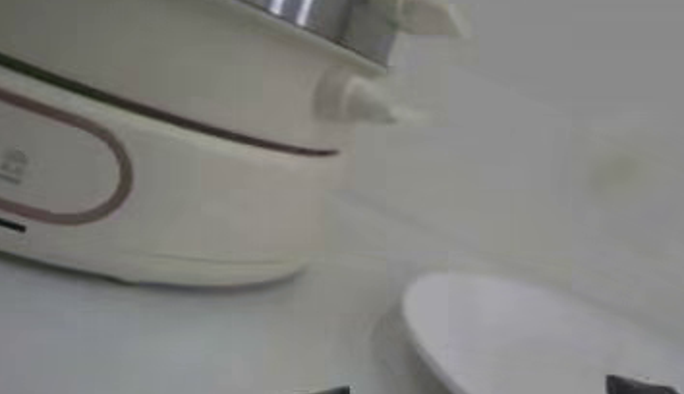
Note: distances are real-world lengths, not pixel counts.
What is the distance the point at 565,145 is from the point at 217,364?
496 millimetres

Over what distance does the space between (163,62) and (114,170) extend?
0.053 metres

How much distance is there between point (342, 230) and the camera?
58.8 cm

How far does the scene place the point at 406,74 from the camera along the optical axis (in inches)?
27.69

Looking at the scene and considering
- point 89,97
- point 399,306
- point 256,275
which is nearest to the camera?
point 89,97

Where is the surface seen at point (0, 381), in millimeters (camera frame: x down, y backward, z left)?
(64, -238, 115)

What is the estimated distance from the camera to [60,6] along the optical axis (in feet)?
0.943

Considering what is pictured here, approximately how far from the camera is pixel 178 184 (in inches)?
12.49

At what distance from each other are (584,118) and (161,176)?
49.5cm

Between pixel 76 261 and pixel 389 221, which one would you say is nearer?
pixel 76 261

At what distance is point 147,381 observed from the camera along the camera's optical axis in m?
0.265

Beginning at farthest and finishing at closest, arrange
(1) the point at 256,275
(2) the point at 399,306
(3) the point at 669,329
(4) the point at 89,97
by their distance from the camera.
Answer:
(3) the point at 669,329, (2) the point at 399,306, (1) the point at 256,275, (4) the point at 89,97

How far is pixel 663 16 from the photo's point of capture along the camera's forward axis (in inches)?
24.99

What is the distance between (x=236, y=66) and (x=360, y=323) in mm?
168

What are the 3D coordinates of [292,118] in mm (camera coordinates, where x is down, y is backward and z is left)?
(-40, -343, 24)

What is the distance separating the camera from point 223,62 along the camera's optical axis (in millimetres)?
309

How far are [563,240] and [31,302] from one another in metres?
0.537

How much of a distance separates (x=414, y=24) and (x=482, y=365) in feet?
0.658

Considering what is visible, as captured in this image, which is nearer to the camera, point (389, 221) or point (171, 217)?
point (171, 217)

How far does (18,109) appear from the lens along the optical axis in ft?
0.973

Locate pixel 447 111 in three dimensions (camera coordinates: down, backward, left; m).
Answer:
(-0.093, -0.696, -0.116)

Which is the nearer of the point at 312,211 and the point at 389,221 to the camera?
the point at 312,211

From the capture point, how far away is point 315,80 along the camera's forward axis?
1.107ft
